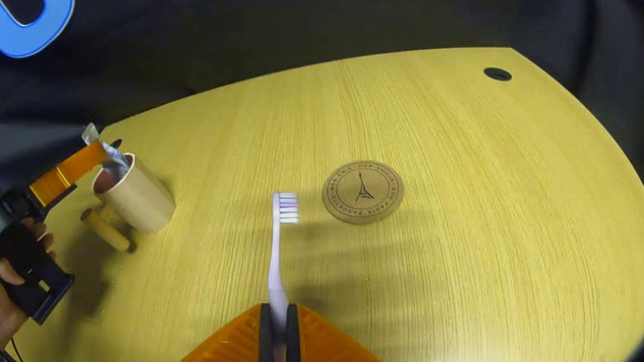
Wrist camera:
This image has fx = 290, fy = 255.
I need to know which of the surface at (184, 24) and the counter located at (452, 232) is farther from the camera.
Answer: surface at (184, 24)
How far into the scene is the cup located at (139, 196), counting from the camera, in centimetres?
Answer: 29.5
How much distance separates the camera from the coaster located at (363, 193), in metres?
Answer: 0.325
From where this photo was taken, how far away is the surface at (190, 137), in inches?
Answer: 18.9
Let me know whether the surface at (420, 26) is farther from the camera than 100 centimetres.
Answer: No
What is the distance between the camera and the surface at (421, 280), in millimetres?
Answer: 242
